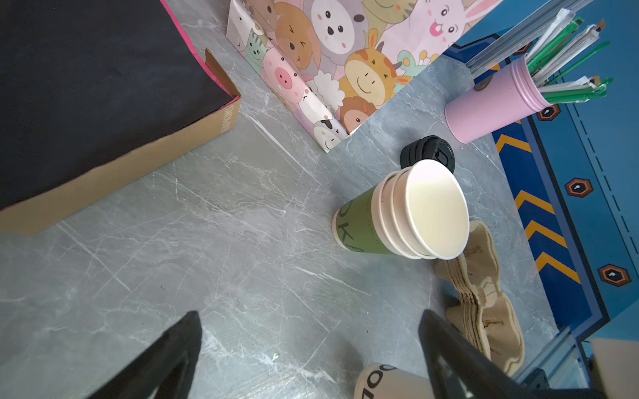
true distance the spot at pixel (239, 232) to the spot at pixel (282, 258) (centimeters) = 5.9
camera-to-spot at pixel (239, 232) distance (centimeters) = 25.9
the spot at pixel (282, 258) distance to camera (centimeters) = 27.5
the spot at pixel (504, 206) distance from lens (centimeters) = 57.8
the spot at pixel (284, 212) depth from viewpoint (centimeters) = 29.1
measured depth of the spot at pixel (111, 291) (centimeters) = 19.7
